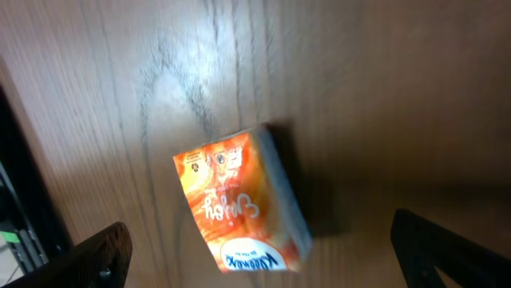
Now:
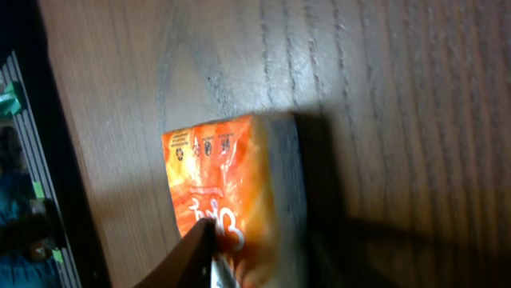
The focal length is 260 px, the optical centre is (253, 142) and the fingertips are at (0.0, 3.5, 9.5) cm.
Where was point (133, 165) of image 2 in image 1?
[107, 151]
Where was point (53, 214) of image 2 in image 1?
[8, 199]
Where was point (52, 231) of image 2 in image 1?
[7, 215]
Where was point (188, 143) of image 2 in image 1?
[201, 158]
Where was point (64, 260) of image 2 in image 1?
[21, 240]
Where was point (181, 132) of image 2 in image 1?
[193, 151]
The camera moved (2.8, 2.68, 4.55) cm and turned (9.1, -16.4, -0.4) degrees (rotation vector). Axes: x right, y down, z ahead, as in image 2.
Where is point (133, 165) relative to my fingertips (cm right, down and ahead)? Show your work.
Same point in image 1: (107, 151)
Lens distortion: small
Corrected for the turn = (107, 151) rotated by (-9.1, 16.4, 0.4) degrees = (192, 189)
Disparity in x = 192 - 133 = 59 px
Pixels from centre = 192 - 253 = -61 px
Depth = (focal length * move right - pixels from centre * move ahead) / disparity = (260 * 2.8 - (-61) * 4.55) / 59 = (728 - (-277.55)) / 59 = 1005.55 / 59 = 17.0 cm
Right of the camera = (x - centre x) * depth / focal length = (133 - 253) * 17.0 / 260 = -7.8 cm
Down from the camera = (y - centre y) * depth / focal length = (165 - 142) * 17.0 / 260 = 1.5 cm
Offset = (right, down, depth) - fingertips = (-7.8, 1.5, 17.0) - (0.0, 3.5, 9.5) = (-7.8, -2.0, 7.5) cm
Between the fingers? no
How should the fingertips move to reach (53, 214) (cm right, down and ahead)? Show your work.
Same point in image 1: (8, 199)
Lens distortion: small
Corrected for the turn = (8, 199) rotated by (-9.1, 16.4, 0.4) degrees = (114, 228)
Disparity in x = 114 - 53 = 61 px
Pixels from centre = 114 - 253 = -139 px
Depth = (focal length * move right - pixels from centre * move ahead) / disparity = (260 * 2.8 - (-139) * 4.55) / 61 = (728 - (-632.45)) / 61 = 1360.45 / 61 = 22.3 cm
Right of the camera = (x - centre x) * depth / focal length = (53 - 253) * 22.3 / 260 = -17.2 cm
Down from the camera = (y - centre y) * depth / focal length = (214 - 142) * 22.3 / 260 = 6.2 cm
Offset = (right, down, depth) - fingertips = (-17.2, 6.2, 22.3) - (0.0, 3.5, 9.5) = (-17.2, 2.7, 12.8) cm
Between the fingers? no
